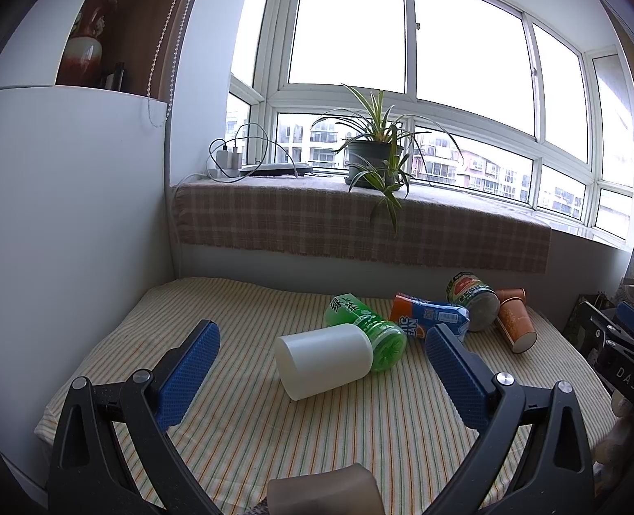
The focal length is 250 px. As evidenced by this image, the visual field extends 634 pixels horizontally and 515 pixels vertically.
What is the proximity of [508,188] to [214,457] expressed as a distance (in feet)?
5.507

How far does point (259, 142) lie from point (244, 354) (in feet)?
3.463

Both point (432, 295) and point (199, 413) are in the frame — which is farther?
point (432, 295)

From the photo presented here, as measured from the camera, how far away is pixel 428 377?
0.286 metres

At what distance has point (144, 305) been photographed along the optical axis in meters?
0.388

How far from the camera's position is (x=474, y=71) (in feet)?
3.000

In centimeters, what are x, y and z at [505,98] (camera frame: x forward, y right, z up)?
(94.3, 110.2, 93.0)

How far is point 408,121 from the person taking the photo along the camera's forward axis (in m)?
1.057

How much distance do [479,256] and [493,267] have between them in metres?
0.057

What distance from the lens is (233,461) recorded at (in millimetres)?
168

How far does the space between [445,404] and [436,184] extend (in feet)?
3.870

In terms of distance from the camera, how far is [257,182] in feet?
1.724

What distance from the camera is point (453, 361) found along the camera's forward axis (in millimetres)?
78

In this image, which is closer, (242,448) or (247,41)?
(242,448)

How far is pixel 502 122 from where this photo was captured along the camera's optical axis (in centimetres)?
100.5

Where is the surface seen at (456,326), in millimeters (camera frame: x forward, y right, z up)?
(316, 200, -100)

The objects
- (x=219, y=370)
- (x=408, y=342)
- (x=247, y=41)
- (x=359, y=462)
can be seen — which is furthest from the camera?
(x=247, y=41)

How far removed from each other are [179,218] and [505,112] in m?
1.662

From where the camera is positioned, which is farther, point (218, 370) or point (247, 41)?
point (247, 41)

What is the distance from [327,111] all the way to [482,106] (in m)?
0.879

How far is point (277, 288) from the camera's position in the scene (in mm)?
541

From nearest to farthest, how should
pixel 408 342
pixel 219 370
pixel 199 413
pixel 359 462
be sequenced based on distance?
1. pixel 359 462
2. pixel 199 413
3. pixel 219 370
4. pixel 408 342

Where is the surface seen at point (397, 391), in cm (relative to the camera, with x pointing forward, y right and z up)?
(26.7, 9.8, -16.5)
